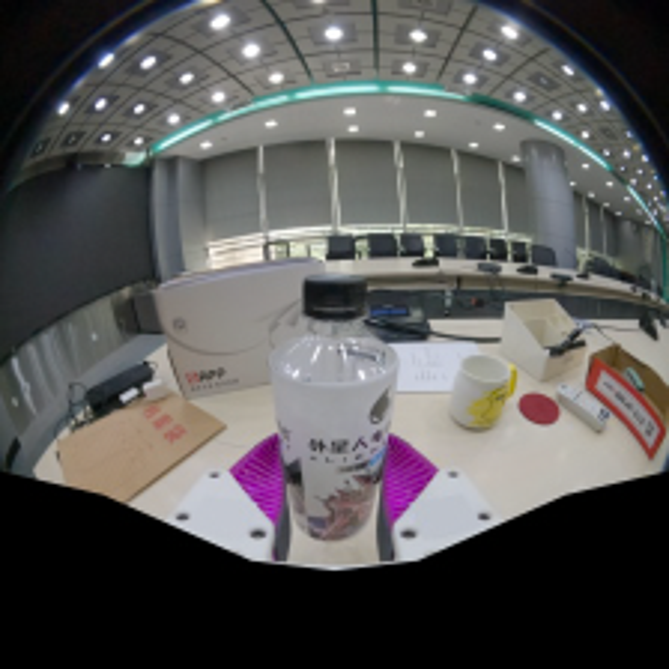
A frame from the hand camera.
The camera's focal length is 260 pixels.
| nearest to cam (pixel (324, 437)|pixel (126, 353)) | Pixel (324, 437) |
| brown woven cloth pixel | No brown woven cloth in view |
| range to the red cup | Not in this picture |
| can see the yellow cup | Yes |
